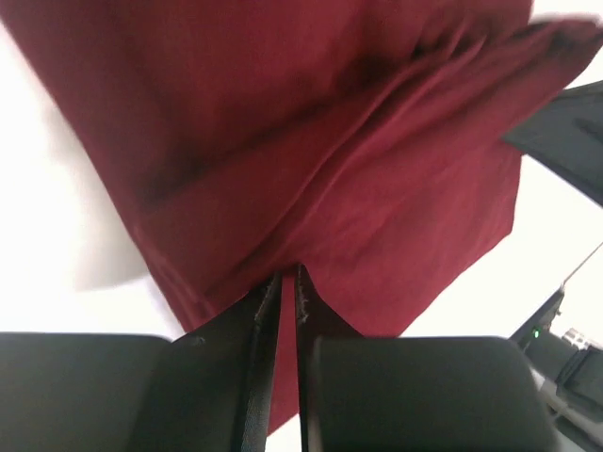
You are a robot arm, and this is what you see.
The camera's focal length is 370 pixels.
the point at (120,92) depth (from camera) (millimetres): 98
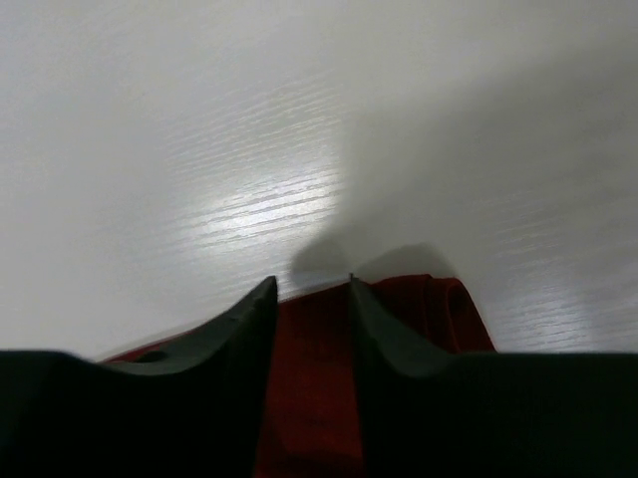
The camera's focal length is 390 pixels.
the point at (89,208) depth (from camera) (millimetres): 171
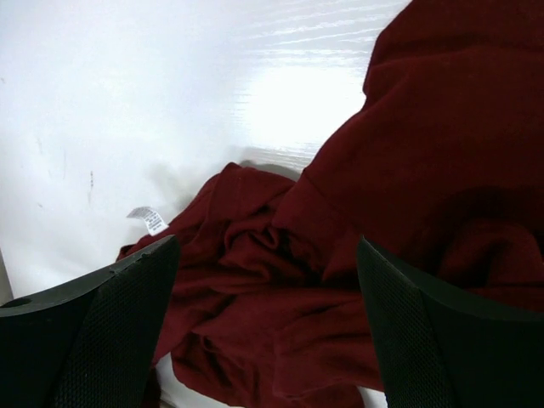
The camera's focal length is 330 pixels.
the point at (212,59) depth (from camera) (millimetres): 264
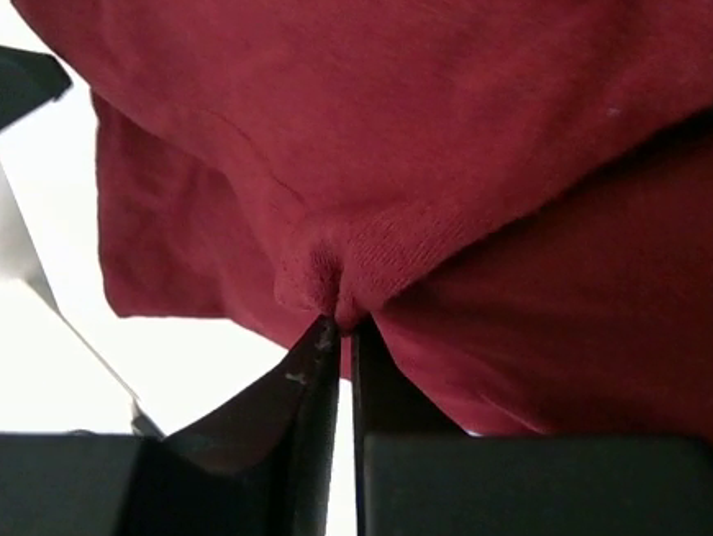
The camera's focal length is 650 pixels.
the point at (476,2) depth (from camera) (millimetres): 95
